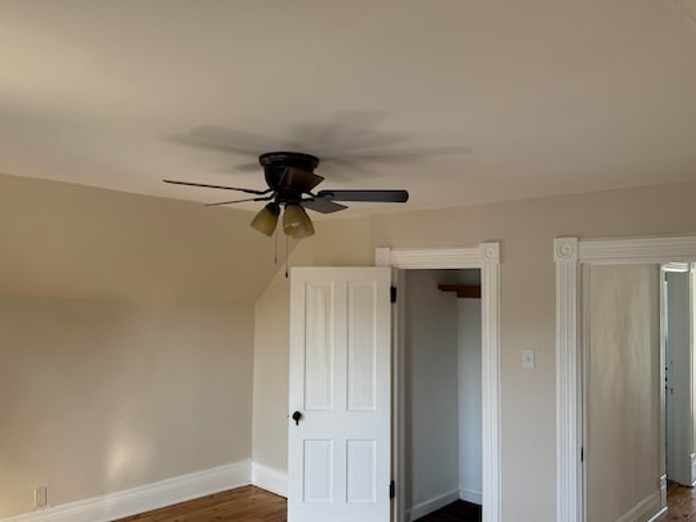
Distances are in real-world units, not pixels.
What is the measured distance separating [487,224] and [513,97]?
210 cm

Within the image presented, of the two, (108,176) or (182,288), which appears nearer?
(108,176)

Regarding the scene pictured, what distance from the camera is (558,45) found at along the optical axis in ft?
4.63

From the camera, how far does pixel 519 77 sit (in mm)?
1627

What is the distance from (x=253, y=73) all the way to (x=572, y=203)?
8.13ft

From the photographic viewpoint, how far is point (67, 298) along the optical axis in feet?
14.2

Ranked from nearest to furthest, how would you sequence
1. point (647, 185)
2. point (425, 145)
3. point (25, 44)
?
1. point (25, 44)
2. point (425, 145)
3. point (647, 185)

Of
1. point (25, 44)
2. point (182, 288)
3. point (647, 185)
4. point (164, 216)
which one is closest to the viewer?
point (25, 44)

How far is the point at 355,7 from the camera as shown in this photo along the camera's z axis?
1.23 m

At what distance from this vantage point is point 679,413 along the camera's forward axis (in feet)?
18.3

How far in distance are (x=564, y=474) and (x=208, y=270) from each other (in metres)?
3.16

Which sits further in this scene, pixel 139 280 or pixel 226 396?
pixel 226 396

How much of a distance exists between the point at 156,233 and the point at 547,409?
3.01m

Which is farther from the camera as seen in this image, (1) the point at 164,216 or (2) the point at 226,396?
(2) the point at 226,396

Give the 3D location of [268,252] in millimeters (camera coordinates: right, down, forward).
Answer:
(-717, -76, 5005)

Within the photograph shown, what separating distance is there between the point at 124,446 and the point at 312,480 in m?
1.63

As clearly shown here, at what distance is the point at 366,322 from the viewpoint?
437 centimetres

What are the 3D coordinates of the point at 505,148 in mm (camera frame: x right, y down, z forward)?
(685, -490, 2431)

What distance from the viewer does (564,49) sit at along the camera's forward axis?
1.43 m

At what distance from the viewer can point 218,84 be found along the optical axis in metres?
1.72

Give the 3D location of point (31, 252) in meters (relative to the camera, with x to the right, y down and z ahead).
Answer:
(-2.15, -0.06, 3.79)

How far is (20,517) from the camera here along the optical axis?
4.06 meters

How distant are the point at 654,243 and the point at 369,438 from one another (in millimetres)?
2460
